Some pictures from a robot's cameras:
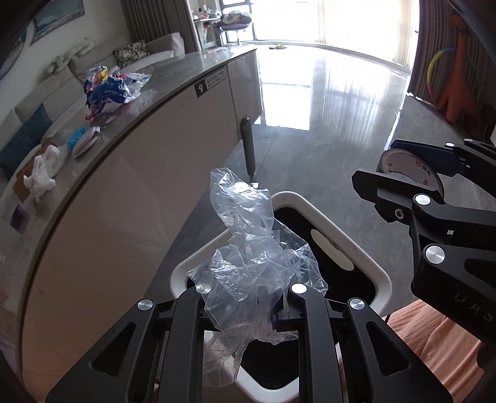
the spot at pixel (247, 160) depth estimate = 60.6 centimeters
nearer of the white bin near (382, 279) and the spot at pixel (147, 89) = the white bin near (382, 279)
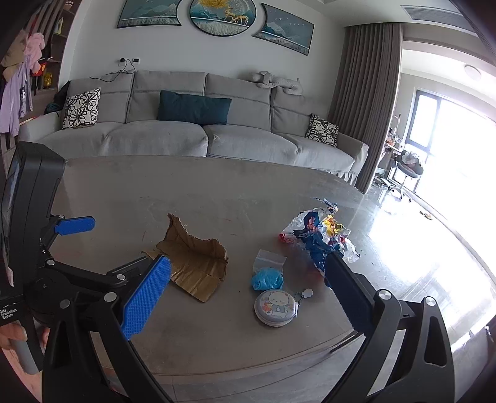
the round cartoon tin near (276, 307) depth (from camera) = 21.7 centimeters
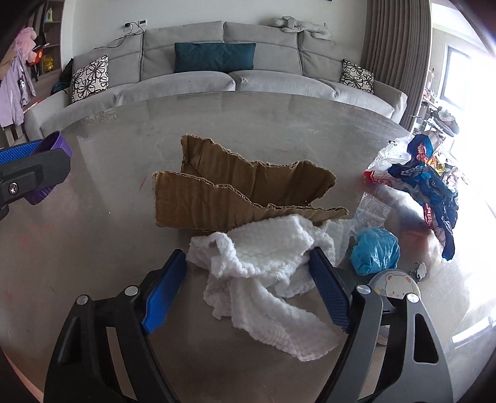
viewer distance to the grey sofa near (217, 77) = 96.2 centimeters
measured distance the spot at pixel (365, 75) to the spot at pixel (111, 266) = 228.6 centimeters
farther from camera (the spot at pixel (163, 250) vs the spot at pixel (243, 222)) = the spot at pixel (163, 250)
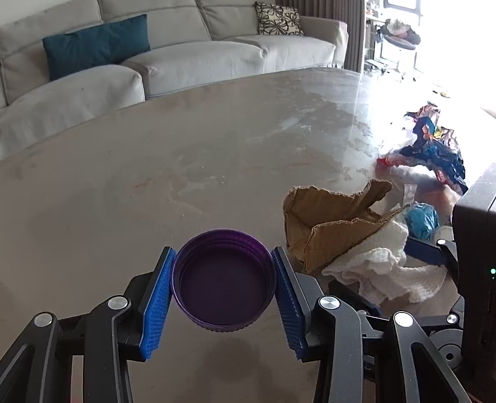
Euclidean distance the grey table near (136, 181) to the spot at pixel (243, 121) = 21.1 centimeters
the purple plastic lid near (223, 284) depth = 11.5 centimeters
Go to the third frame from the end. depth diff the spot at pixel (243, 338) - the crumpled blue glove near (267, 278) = -6.5 centimeters
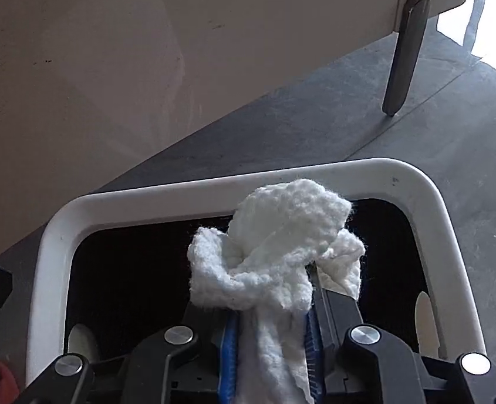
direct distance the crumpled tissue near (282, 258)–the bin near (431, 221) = 9.5 centimeters
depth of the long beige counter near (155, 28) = 24.2 centimeters
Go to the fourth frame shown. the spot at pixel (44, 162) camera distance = 34.5 centimeters
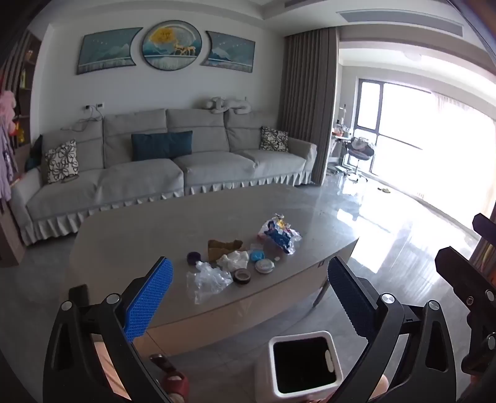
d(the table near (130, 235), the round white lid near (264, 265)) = 51.5 centimeters
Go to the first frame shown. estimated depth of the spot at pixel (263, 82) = 125.4 centimeters
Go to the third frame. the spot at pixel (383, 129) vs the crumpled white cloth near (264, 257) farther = the spot at pixel (383, 129)
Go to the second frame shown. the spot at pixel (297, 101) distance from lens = 191.5 centimeters
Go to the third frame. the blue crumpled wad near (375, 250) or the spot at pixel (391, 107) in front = the blue crumpled wad near (375, 250)
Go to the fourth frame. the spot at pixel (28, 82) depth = 94.7 centimeters
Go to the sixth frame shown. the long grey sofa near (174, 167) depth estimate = 150.2 centimeters
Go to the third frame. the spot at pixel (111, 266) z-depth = 11.0 centimeters
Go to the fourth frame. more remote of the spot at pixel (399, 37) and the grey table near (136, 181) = the spot at pixel (399, 37)
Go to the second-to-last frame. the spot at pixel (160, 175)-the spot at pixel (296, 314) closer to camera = the spot at pixel (296, 314)
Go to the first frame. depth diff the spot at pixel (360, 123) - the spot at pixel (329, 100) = -17.1 centimeters
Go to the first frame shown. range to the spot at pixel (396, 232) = 48.2 centimeters
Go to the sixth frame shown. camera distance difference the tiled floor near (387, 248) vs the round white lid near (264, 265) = 80.2 centimeters
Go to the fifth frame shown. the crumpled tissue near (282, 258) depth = 8.9 centimeters
